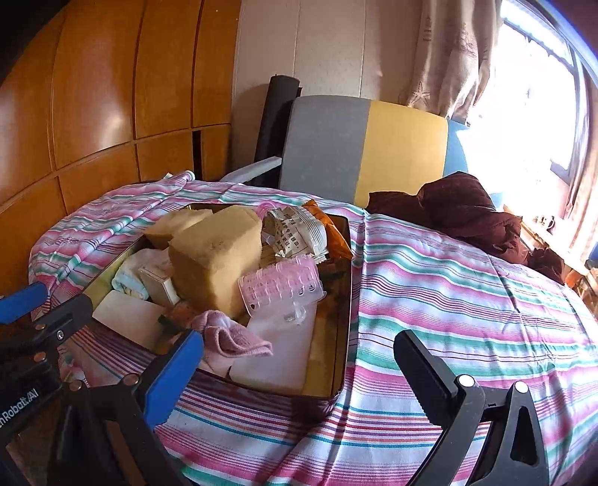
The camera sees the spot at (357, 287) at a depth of 28 cm.
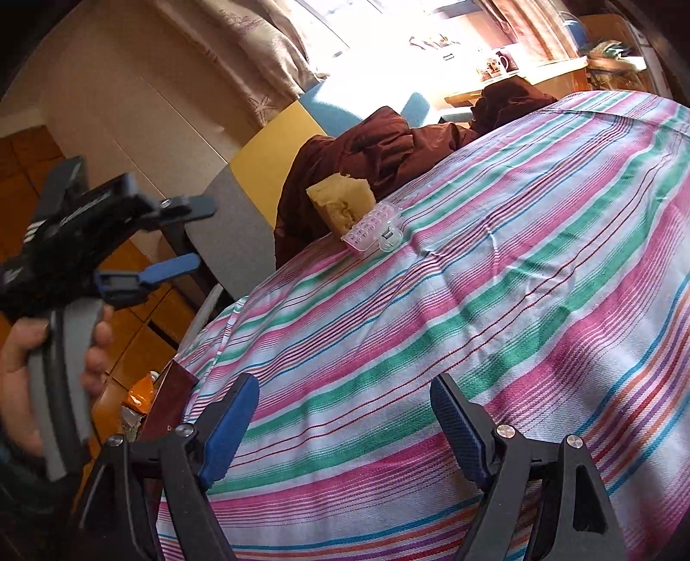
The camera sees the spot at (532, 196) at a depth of 17 cm.
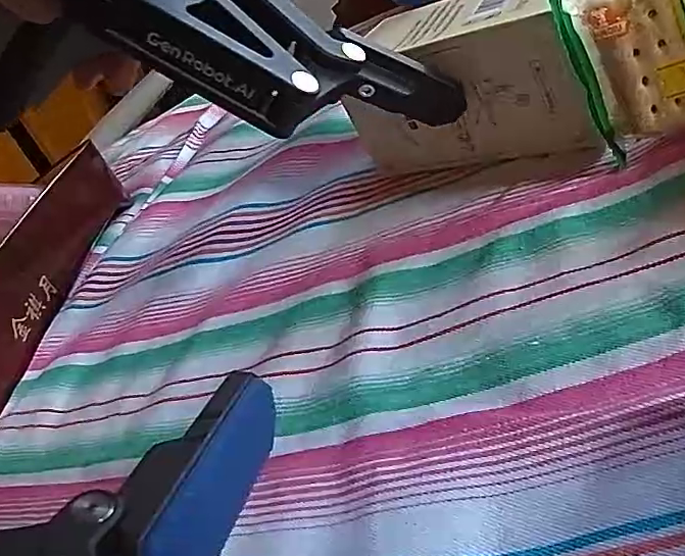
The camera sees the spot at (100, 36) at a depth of 15 cm.
